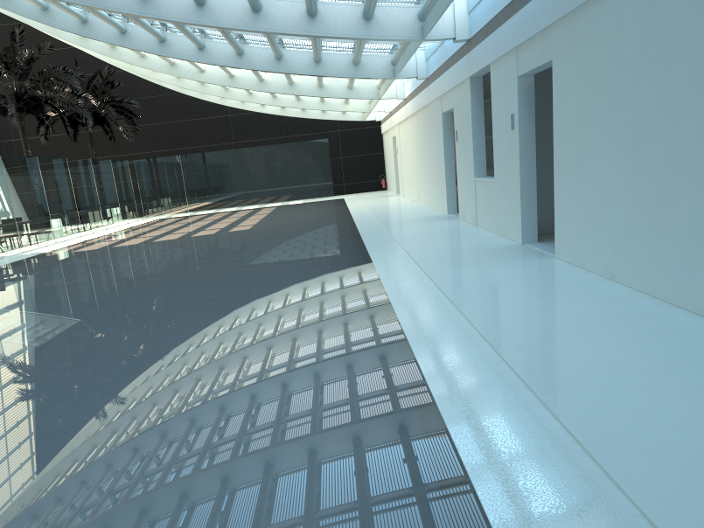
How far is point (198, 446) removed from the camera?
4.16 meters

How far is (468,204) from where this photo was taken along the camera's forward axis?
1593 centimetres

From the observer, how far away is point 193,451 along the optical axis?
13.4ft

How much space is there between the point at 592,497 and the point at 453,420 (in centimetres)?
124

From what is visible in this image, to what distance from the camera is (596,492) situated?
119 inches

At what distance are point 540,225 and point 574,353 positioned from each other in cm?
766

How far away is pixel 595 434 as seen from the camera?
3.63 metres

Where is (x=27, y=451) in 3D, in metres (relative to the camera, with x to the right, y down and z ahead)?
(-1.93, 1.09, 4.37)

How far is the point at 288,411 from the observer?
183 inches

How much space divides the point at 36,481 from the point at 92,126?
32186mm

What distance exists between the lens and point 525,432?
3.82m

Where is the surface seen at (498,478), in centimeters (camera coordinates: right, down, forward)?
(66, 95, 330)

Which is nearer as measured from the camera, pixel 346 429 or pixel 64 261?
pixel 346 429

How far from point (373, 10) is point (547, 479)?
1167 cm

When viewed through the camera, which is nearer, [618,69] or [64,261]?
[618,69]

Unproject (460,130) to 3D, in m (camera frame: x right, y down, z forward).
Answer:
(2.17, -2.59, 16.26)

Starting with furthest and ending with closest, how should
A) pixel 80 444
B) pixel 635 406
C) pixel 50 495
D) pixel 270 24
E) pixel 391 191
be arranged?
pixel 391 191 > pixel 270 24 > pixel 80 444 > pixel 635 406 > pixel 50 495

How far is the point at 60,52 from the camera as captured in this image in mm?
38368

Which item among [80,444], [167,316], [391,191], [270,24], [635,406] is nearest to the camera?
[635,406]

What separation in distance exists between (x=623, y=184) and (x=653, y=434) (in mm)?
4278

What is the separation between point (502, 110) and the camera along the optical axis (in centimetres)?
1231

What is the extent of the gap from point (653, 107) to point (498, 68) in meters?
5.94

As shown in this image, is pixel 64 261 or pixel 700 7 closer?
pixel 700 7
